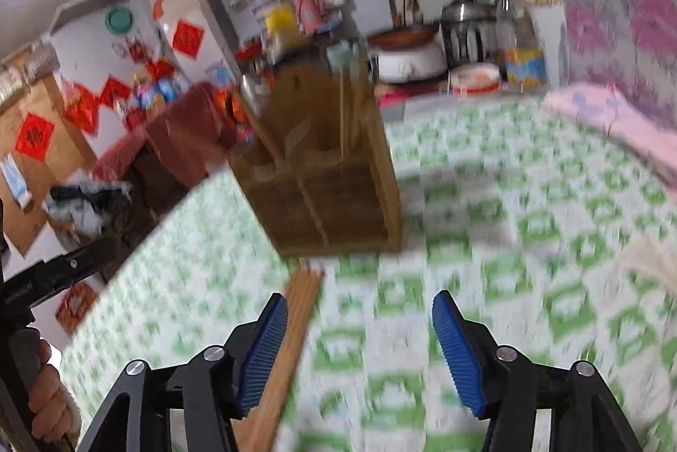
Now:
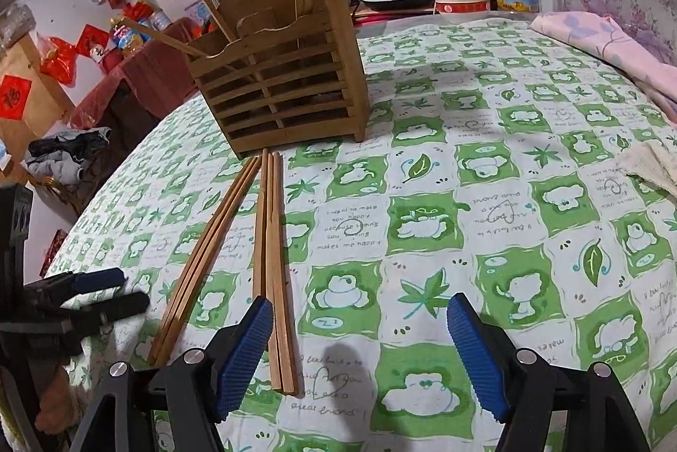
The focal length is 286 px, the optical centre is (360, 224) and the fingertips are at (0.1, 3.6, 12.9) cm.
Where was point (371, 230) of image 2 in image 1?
[415, 345]
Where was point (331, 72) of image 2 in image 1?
[373, 198]
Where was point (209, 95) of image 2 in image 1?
[255, 204]
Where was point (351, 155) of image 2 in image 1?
[391, 273]
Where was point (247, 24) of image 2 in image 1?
[296, 152]
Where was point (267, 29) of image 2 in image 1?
[315, 162]
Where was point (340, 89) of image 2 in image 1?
[382, 214]
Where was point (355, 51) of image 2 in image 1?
[390, 172]
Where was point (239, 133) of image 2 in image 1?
[285, 242]
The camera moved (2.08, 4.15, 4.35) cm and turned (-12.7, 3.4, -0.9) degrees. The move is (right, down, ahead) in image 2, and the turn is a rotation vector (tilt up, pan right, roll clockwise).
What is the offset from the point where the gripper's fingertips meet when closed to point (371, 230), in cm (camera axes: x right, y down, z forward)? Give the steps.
Same point in image 1: (415, 345)
Lens distortion: too large to triangulate
Estimated depth ≈ 17.0 cm
Right of the camera = (x - centre x) × depth / focal length = (371 - 360) × 17.0 / 286 = 0.7 cm
Down from the camera = (y - centre y) × depth / focal length = (230 - 224) × 17.0 / 286 = 0.4 cm
Offset = (right, down, depth) - fingertips = (0.7, 0.4, 17.0) - (0.1, 3.6, 12.9) = (0.6, -3.2, 4.1) cm
Between the fingers? no
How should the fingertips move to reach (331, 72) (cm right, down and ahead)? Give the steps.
Same point in image 1: (373, 198)
Lens distortion: too large to triangulate
Estimated depth ≈ 20.0 cm
Right of the camera ≈ -2.3 cm
Down from the camera ≈ -11.9 cm
Offset = (right, down, depth) - fingertips = (-2.3, -11.9, 20.0) - (0.1, 3.6, 12.9) = (-2.4, -15.5, 7.1) cm
Between the fingers? no
